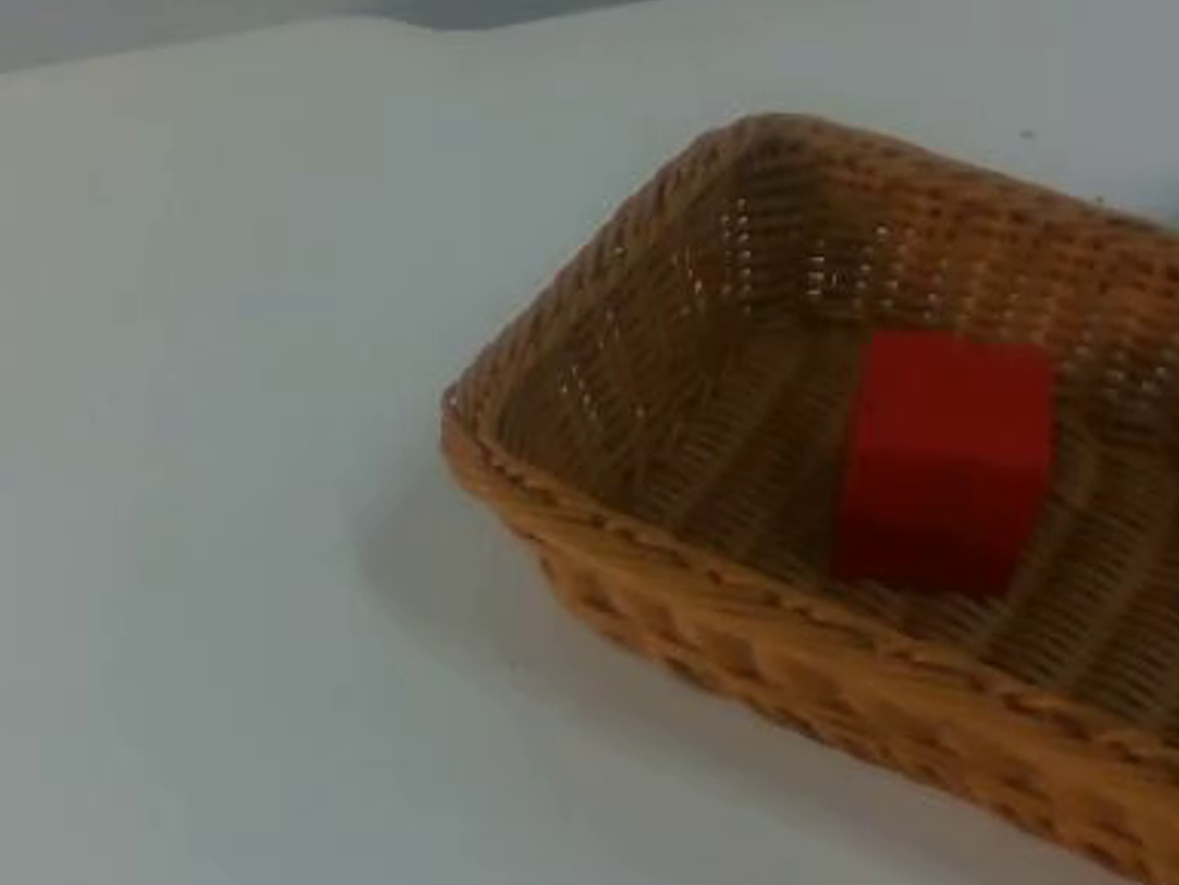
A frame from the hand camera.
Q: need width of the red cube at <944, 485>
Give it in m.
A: Best guess: 0.050m.
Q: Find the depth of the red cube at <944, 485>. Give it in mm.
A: I'd estimate 489mm.
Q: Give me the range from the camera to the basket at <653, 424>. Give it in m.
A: About 0.559m from the camera.
